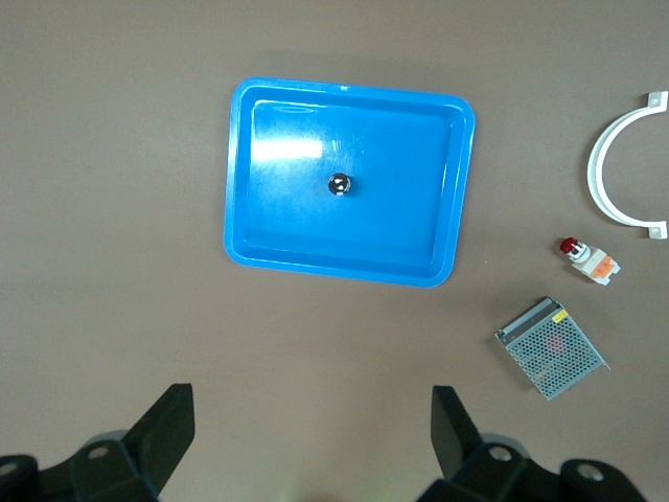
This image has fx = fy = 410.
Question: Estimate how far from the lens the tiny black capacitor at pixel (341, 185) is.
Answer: Approximately 54.4 cm.

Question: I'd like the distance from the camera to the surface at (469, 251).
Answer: Approximately 60.0 cm.

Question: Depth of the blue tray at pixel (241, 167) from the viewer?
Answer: Approximately 58.6 cm.

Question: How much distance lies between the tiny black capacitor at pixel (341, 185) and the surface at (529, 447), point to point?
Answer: Approximately 51.8 cm.

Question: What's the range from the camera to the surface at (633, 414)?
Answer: Approximately 63.1 cm.

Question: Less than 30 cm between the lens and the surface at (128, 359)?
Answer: No.

